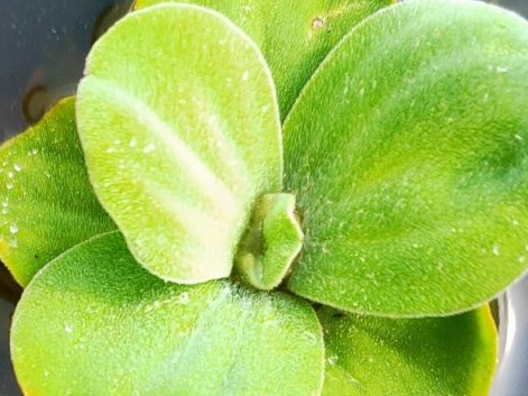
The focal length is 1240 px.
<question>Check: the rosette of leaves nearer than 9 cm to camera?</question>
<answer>No</answer>
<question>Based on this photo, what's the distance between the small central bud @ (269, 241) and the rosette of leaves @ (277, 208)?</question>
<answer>About 0.4 cm.</answer>
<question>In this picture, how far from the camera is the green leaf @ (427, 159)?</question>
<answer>13.9 cm, roughly.</answer>
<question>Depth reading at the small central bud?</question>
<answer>Somewhere near 14.3 cm.</answer>
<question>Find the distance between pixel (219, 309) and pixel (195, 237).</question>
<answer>Just about 1.2 cm.</answer>
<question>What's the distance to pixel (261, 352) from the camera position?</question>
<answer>Roughly 14.6 cm.</answer>
